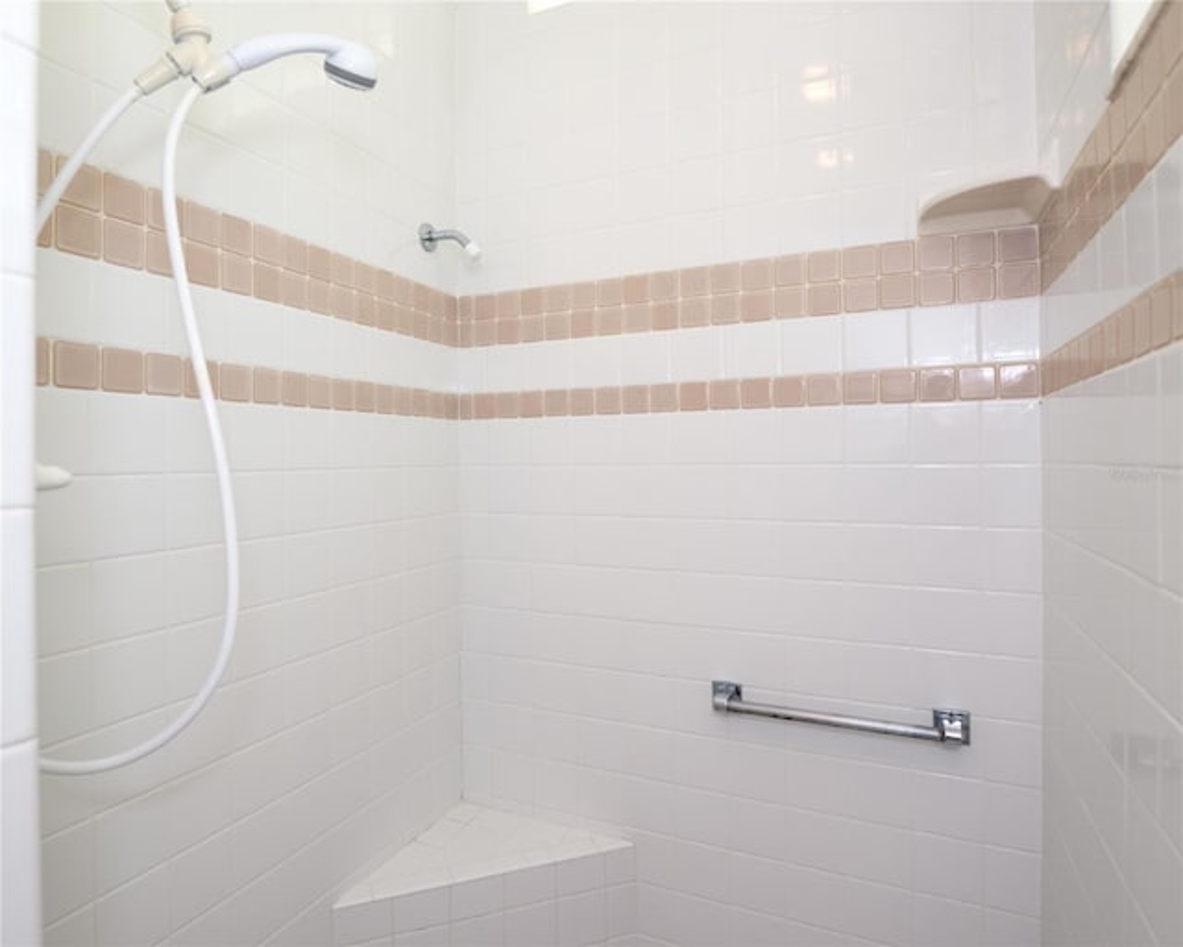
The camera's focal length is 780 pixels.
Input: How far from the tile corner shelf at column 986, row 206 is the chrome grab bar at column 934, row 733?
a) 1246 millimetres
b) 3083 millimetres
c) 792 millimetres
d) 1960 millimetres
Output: c
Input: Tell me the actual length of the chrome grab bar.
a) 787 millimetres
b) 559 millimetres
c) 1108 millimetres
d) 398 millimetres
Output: d
